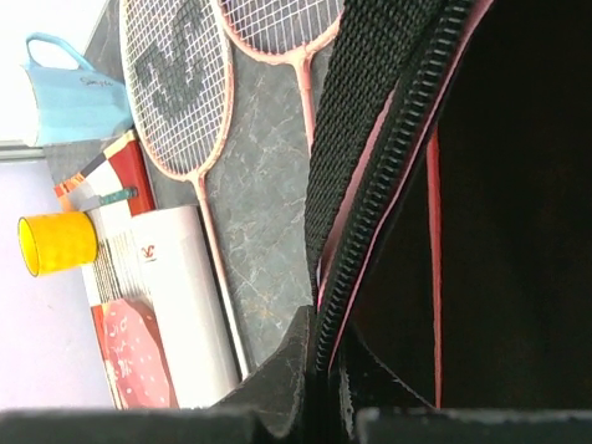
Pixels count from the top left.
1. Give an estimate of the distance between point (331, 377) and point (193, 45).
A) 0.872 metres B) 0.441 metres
B
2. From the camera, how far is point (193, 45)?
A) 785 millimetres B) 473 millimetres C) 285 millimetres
B
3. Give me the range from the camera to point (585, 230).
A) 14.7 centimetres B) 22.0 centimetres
B
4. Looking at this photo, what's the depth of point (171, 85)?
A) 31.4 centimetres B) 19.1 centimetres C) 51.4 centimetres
C
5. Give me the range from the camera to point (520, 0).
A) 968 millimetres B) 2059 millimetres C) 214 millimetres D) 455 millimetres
C
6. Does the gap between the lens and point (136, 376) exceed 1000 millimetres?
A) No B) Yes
A
